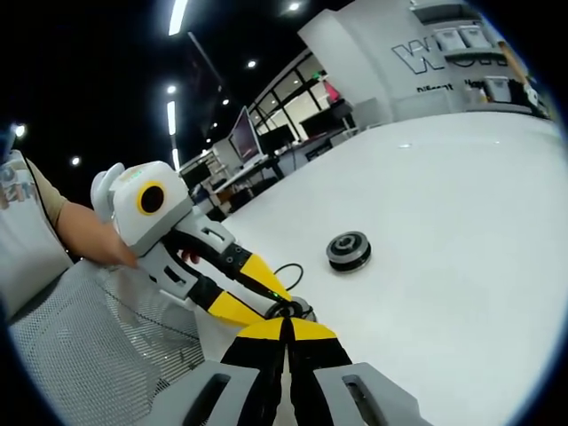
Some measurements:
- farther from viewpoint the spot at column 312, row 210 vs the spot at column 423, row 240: spot at column 312, row 210
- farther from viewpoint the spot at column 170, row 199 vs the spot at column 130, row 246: spot at column 170, row 199
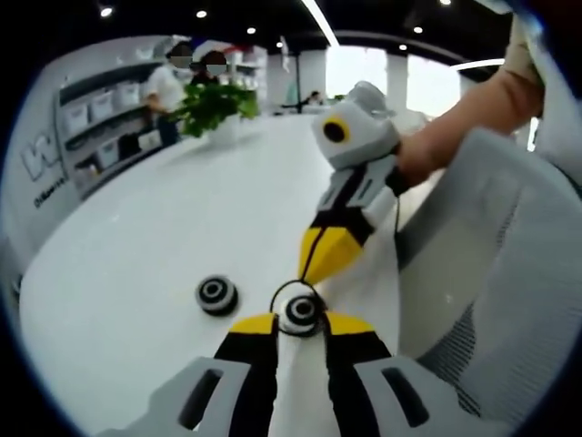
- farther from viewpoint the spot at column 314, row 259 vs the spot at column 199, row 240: spot at column 199, row 240
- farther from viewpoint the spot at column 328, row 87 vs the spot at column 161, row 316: spot at column 328, row 87
